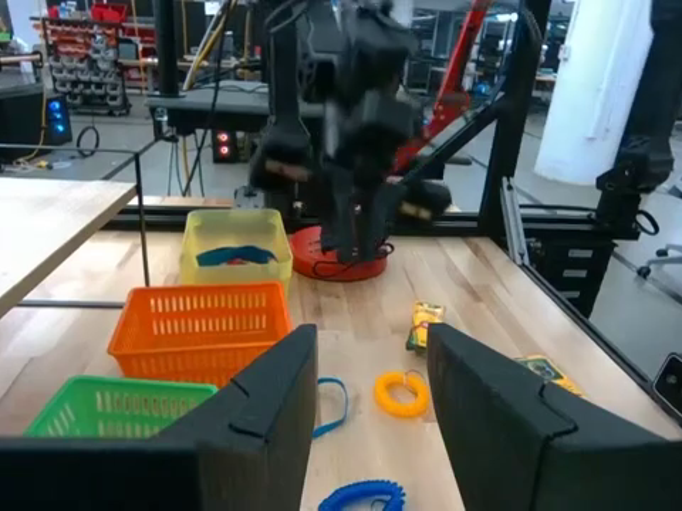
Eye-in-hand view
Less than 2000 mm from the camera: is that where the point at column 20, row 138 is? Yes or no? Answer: no
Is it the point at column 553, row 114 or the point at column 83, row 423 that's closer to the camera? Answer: the point at column 83, row 423
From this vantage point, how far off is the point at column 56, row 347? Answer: 454 mm
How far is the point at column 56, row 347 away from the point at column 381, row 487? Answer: 349 mm
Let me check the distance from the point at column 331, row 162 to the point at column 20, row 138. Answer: 4661 mm
